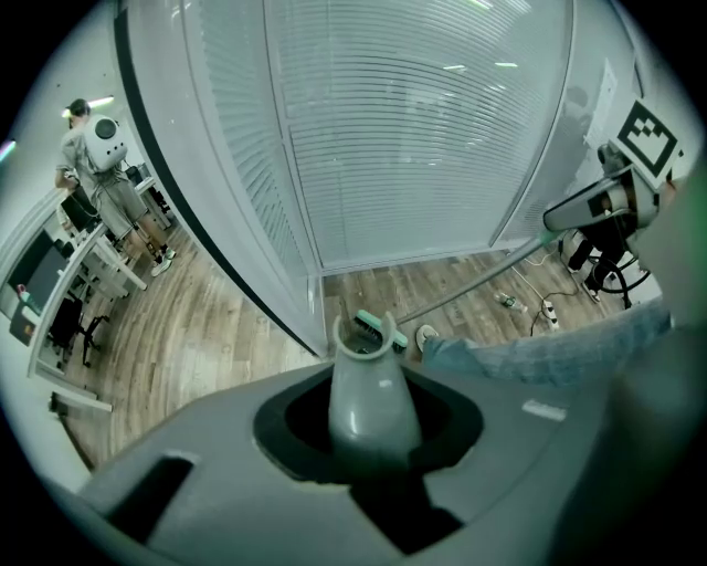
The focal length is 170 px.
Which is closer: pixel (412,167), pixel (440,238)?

pixel (412,167)

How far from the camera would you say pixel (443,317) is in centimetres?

78.5

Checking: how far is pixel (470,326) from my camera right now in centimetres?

74.8

